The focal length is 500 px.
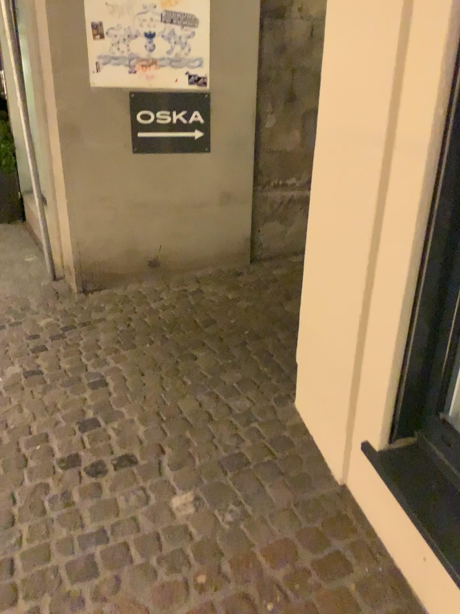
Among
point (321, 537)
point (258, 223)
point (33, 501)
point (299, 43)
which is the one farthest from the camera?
point (258, 223)

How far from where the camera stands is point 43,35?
3.43 metres

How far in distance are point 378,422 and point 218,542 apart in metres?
0.64

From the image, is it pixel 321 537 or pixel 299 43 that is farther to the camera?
pixel 299 43

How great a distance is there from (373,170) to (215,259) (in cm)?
265

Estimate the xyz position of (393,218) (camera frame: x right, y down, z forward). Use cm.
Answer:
(45, -23, 140)

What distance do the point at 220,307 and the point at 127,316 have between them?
2.02ft

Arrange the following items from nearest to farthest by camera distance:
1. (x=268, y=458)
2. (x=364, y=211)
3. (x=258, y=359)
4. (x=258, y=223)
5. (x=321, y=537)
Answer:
(x=364, y=211) < (x=321, y=537) < (x=268, y=458) < (x=258, y=359) < (x=258, y=223)

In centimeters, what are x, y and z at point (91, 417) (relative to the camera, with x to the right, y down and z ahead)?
(-61, 52, 225)

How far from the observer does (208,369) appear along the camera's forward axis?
2.62 meters

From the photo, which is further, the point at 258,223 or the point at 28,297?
the point at 258,223

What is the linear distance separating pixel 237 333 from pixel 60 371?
1013 millimetres

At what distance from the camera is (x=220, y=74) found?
350 cm

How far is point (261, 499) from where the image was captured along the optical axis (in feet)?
5.81

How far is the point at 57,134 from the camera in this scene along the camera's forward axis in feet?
11.7

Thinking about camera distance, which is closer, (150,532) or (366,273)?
(366,273)

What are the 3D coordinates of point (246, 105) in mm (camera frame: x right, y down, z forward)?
(128, -1402, 3635)

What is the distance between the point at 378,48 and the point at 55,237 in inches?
128

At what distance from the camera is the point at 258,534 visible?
5.35 feet

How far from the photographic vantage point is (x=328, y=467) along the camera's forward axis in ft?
6.23

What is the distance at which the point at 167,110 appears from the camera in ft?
11.5

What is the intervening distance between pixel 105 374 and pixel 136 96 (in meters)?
1.93

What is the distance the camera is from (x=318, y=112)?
1709mm
